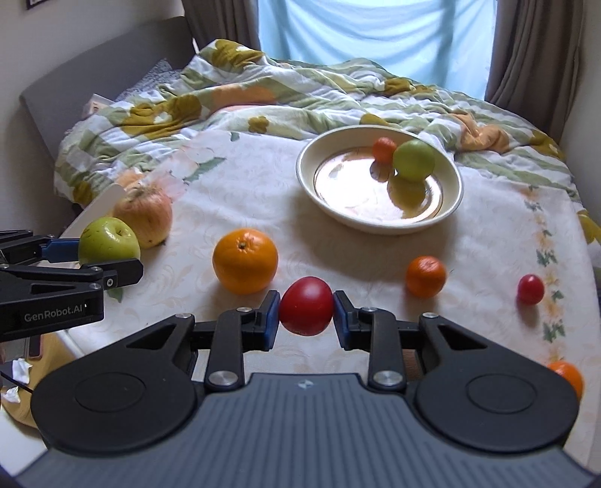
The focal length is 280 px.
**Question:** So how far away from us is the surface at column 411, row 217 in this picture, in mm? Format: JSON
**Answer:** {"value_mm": 285}

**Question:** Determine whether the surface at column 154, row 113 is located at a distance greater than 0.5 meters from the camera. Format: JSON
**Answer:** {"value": true}

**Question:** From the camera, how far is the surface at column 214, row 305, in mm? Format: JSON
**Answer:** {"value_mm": 235}

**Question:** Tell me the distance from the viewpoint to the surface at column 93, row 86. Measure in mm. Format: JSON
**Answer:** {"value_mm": 842}

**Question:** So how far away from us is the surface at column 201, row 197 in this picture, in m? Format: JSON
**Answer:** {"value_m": 0.334}

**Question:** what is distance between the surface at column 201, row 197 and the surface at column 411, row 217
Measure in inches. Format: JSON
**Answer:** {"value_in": 9.8}

